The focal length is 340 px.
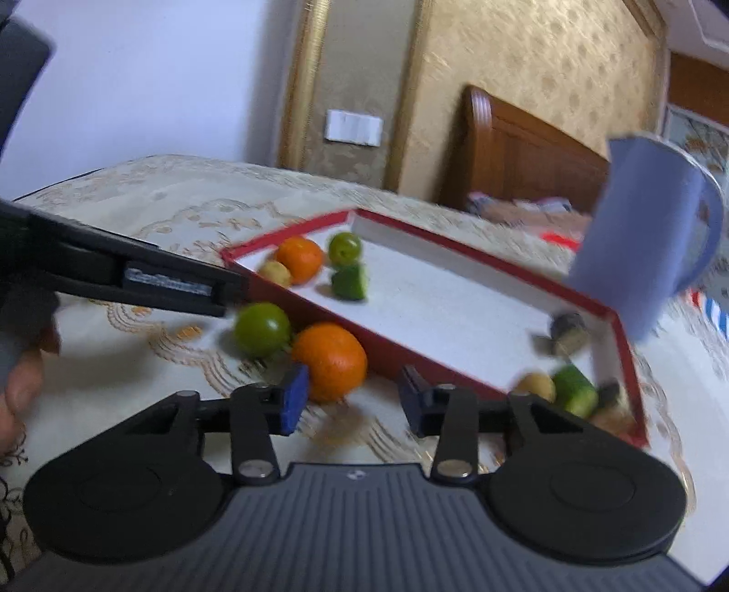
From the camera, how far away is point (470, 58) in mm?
992

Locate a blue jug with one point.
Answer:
(647, 237)

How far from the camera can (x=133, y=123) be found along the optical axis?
0.700 metres

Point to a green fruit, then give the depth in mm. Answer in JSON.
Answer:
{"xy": [262, 328], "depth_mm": 194}

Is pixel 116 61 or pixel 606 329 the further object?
pixel 116 61

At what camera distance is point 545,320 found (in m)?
0.296

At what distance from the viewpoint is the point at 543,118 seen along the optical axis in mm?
1271

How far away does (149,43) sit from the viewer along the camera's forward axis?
0.596 m

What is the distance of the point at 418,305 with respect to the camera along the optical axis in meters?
0.287

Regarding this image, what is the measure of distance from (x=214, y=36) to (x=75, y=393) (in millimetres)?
972

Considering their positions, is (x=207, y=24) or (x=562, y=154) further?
(x=562, y=154)

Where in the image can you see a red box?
(456,378)

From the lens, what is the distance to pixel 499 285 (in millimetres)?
329

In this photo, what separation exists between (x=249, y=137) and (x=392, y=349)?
928 mm

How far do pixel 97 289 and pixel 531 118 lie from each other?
154.8cm

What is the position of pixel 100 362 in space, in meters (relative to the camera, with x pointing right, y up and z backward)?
(-0.161, -0.046, -0.166)

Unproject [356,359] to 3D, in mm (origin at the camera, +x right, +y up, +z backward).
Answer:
(0, -32, -155)

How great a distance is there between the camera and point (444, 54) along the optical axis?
0.947 meters

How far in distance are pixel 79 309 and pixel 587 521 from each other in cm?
29.9

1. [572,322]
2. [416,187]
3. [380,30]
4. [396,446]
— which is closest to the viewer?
[396,446]
